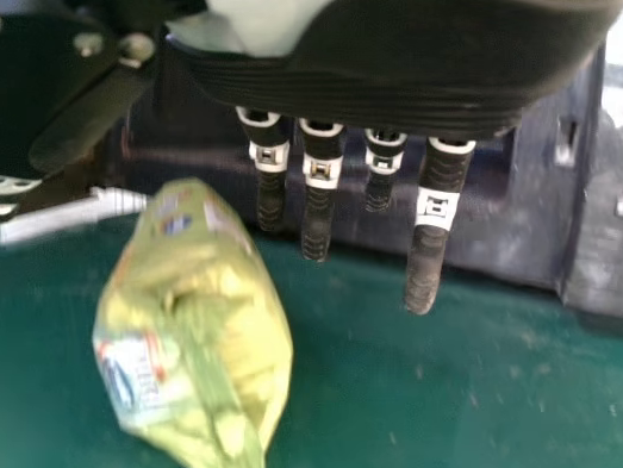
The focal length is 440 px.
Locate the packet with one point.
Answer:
[194,336]

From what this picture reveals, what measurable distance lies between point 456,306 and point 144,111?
0.28m

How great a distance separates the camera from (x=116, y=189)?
35.5cm

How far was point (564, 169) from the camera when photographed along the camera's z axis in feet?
0.66

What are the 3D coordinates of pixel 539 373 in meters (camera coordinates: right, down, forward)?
(0.081, 0.051, 0.142)

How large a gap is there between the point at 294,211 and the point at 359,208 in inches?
1.79

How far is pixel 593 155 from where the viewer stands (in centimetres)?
16.9

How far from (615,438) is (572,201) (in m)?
0.13

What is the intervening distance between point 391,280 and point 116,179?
24.7 centimetres

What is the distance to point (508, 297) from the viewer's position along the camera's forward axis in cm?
22.1

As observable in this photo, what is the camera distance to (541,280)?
0.22m

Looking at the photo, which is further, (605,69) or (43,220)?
(43,220)

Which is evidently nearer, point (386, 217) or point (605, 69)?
point (605, 69)

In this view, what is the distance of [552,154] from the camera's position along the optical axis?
0.20 meters

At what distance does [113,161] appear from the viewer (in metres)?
0.35

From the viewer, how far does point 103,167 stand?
34.5cm

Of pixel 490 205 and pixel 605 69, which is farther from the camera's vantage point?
pixel 490 205

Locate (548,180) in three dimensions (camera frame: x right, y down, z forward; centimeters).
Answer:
(12.0, -2.8, 20.5)
